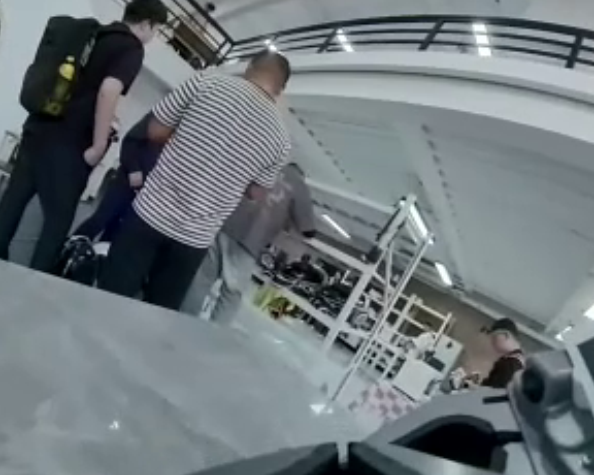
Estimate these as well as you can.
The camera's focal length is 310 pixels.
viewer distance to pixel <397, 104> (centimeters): 228.6
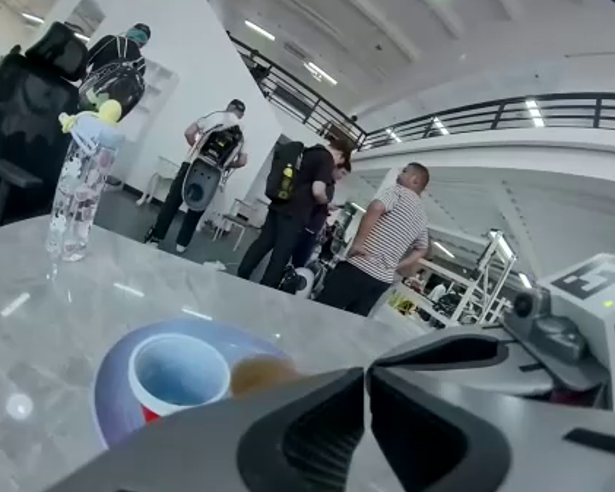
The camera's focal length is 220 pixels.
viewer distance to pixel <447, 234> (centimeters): 215.7
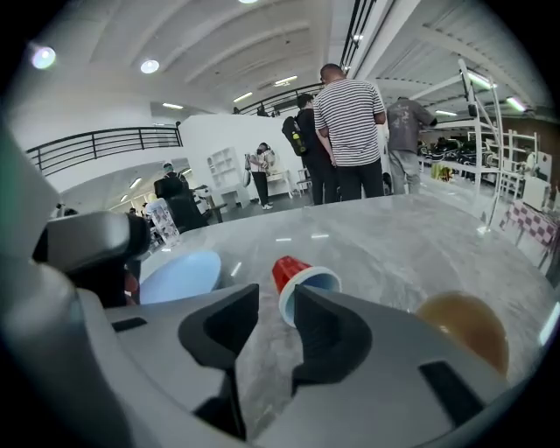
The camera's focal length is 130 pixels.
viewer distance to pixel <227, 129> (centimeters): 349.1
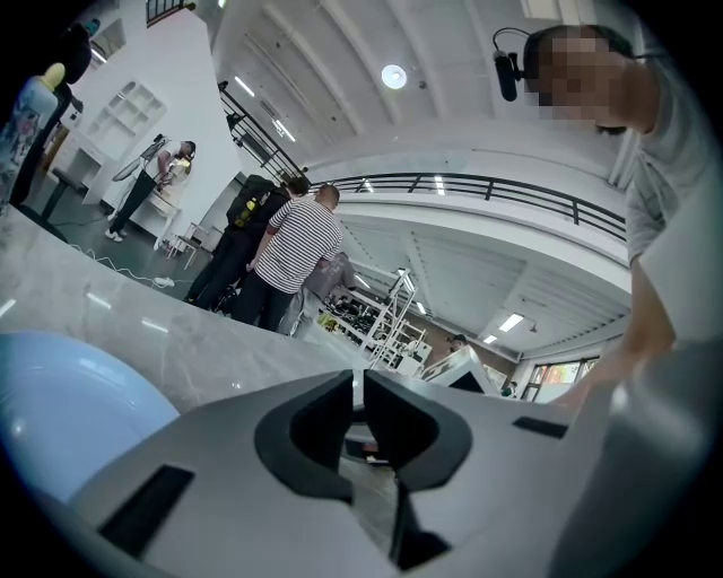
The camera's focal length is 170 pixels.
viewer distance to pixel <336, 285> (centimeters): 220.8
